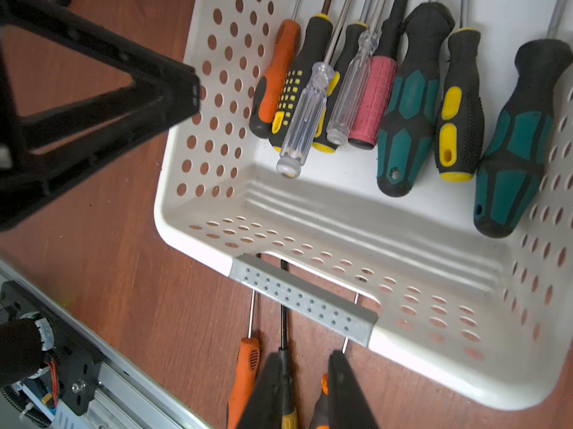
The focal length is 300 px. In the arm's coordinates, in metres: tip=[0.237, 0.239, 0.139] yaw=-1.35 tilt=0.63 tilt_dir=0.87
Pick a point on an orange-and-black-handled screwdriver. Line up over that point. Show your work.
Orange-and-black-handled screwdriver: pixel (248, 349)
Going straight down, the gripper lands at: (346, 316)
Gap right in the picture ≈ -0.099 m
Gap up in the picture ≈ -0.059 m
Picture right, in the arm's axes = (cos(yaw), sin(yaw)) = (cos(-1.35), sin(-1.35)) = (0.219, -0.976)
Picture up, in the arm's axes = (-sin(yaw), cos(yaw)) = (0.976, 0.219)
Move = gap right * picture right + gap up * picture up = -0.099 * (0.219, -0.976) + (-0.059) * (0.976, 0.219) = (-0.079, 0.084) m
Target = tip + move = (0.237, 0.239) + (-0.079, 0.084) = (0.158, 0.323) m
Distance to move = sqrt((-0.079)^2 + 0.084^2) = 0.115 m
Lined up before moving (within 0.02 m)? 0.115 >= 0.02, so no
